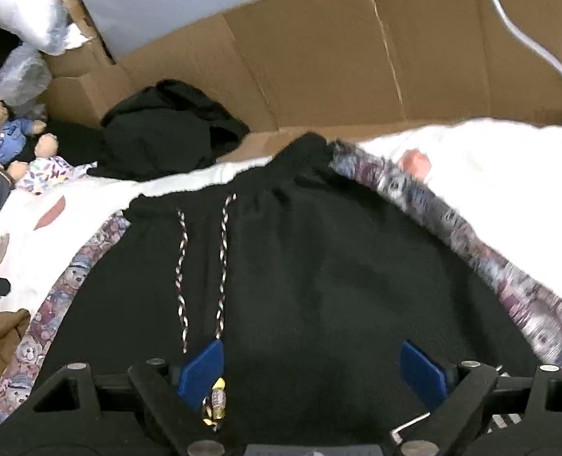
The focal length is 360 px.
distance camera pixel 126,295 approx. 371 mm
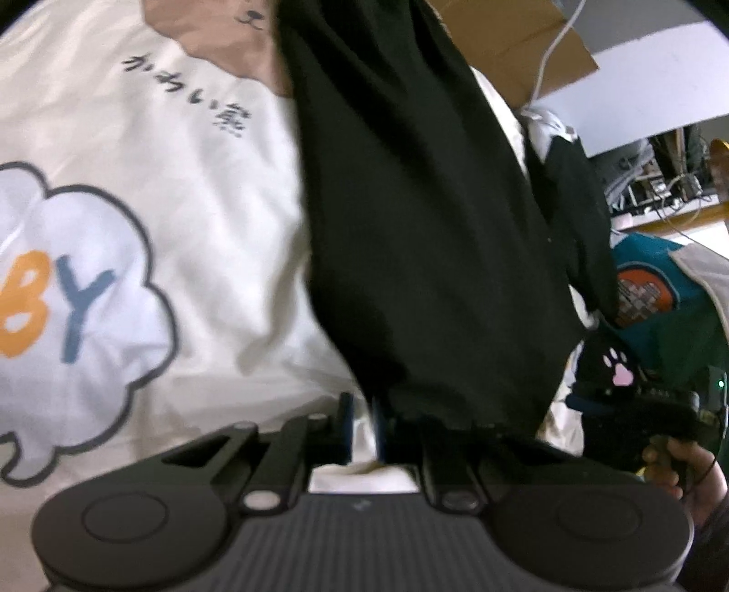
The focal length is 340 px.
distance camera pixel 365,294 approx. 178 mm
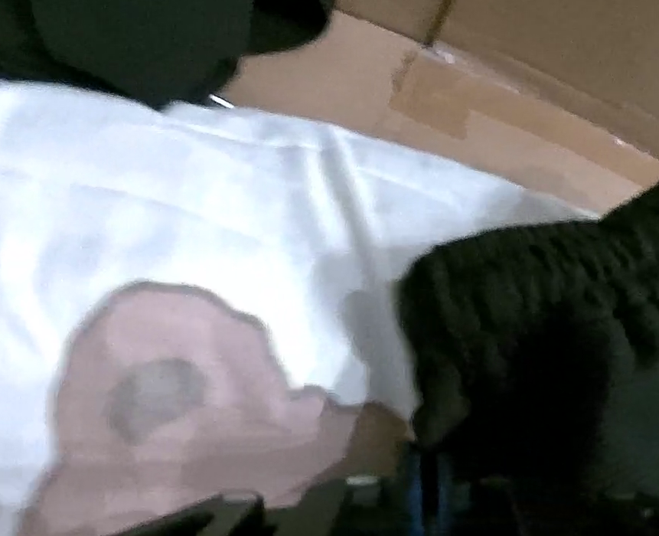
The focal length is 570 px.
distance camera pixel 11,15 approx. 194 mm
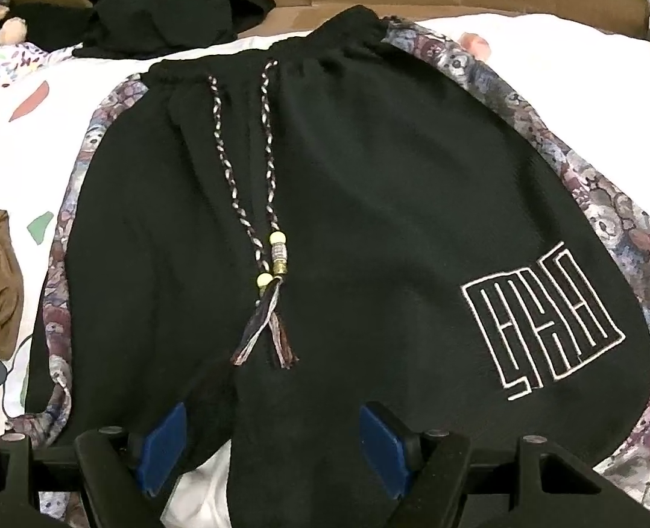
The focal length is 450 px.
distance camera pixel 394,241 approx. 294 mm
